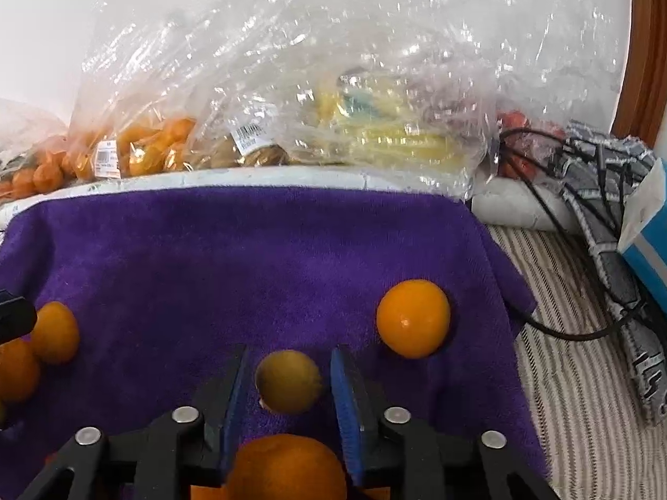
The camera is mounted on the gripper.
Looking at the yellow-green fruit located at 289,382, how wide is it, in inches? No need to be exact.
Close to 1 inch.

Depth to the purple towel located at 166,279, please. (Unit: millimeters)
Looks like 190 millimeters.

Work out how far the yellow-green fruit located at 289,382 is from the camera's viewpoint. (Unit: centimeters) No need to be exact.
Its depth is about 12 centimeters.

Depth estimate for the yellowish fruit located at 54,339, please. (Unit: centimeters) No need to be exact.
Estimated at 14 centimeters.

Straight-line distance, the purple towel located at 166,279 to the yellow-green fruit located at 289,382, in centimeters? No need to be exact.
Approximately 11 centimeters.

